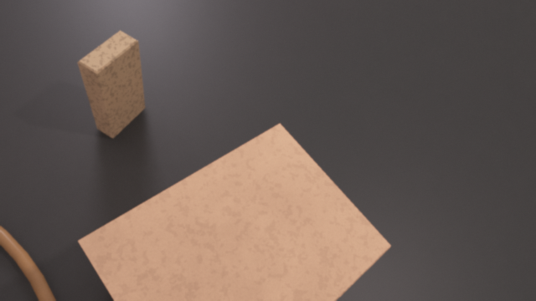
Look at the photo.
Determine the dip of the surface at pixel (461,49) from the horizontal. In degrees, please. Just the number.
0

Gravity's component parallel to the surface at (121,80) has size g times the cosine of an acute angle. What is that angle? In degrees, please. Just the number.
0

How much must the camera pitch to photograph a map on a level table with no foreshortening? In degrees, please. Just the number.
34

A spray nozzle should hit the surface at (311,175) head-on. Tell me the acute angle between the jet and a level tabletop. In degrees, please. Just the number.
90

